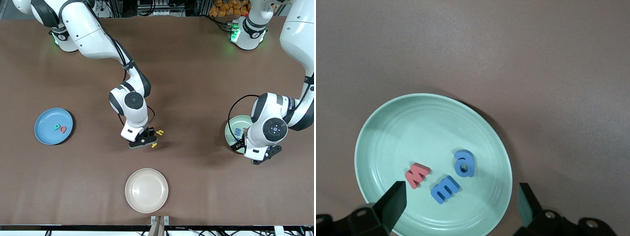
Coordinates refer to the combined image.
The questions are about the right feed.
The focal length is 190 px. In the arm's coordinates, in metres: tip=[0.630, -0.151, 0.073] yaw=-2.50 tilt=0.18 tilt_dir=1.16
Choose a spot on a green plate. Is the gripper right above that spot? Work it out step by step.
Green plate: pixel (384, 142)
Going straight down, the gripper lands at: (475, 160)
Offset right in the picture: about -0.123 m
Offset up in the picture: about 0.017 m
Picture right, in the arm's axes = (cos(yaw), sin(yaw)) = (cos(-2.50), sin(-2.50)) = (-0.801, -0.598)
Picture up, in the arm's axes = (-sin(yaw), cos(yaw)) = (0.598, -0.801)
Move = offset right * picture right + offset up * picture up = -0.123 * (-0.801, -0.598) + 0.017 * (0.598, -0.801) = (0.109, 0.060) m
Target = tip + move = (0.630, -0.151) + (0.109, 0.060) = (0.739, -0.091) m
Distance to move = sqrt(0.109^2 + 0.060^2) = 0.124 m
Lined up (within 0.02 m)? 0.124 >= 0.02, so no
